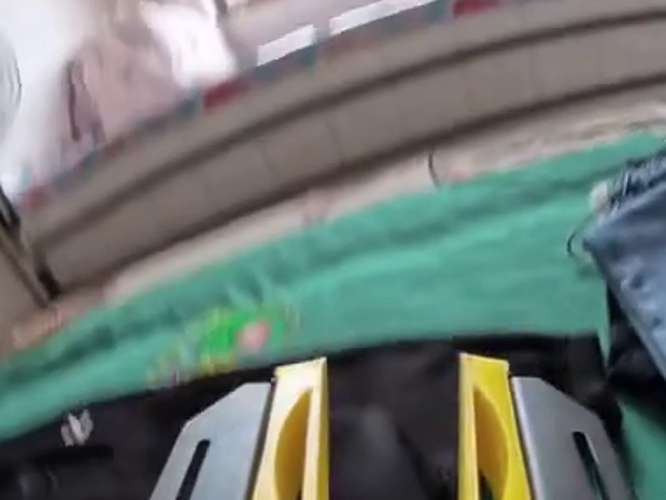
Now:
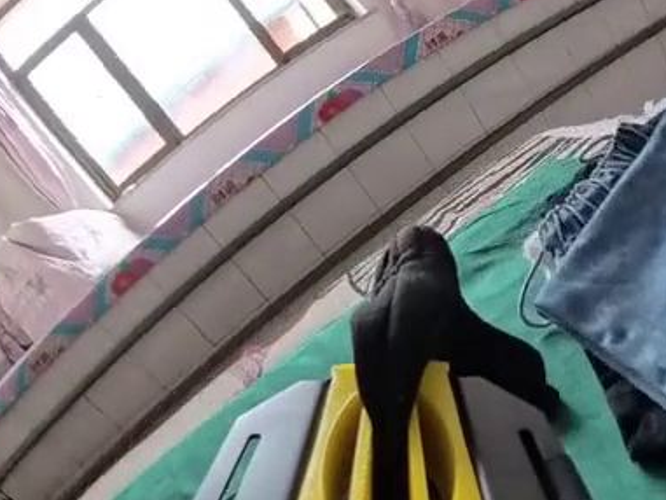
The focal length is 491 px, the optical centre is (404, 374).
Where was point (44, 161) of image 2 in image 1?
out of view
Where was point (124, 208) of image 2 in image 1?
[229, 27]
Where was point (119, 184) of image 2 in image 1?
[231, 4]
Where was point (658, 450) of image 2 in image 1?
[630, 378]
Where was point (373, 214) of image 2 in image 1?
[470, 115]
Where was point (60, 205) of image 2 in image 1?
[168, 4]
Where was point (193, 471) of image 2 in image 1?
[241, 283]
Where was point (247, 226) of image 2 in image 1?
[348, 83]
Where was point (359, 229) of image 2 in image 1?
[451, 125]
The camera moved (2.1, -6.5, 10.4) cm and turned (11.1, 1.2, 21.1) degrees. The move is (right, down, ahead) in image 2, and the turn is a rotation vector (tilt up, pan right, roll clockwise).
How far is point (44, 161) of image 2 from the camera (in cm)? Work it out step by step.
In image 1: out of view, so can't triangulate
Estimated depth ≈ 339.0 cm
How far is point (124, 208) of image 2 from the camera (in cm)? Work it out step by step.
In image 1: (229, 27)
Lens distortion: too large to triangulate
Estimated depth ≈ 383.9 cm
